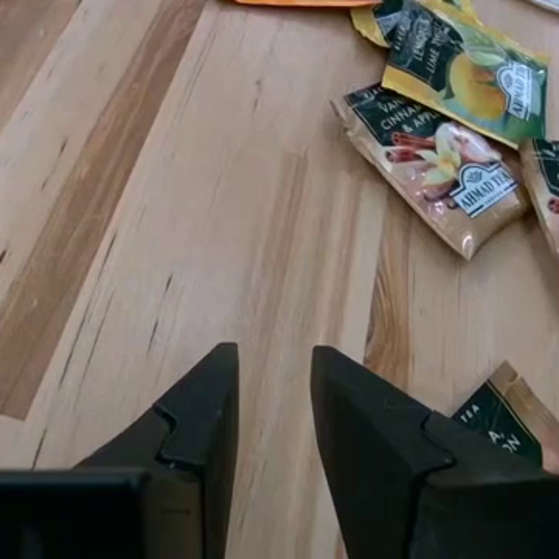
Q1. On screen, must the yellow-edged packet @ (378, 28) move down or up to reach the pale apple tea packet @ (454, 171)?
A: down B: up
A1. A

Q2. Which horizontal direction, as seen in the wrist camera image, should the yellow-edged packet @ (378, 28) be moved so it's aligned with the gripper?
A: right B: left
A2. B

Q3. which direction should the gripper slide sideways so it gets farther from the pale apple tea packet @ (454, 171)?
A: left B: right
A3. A

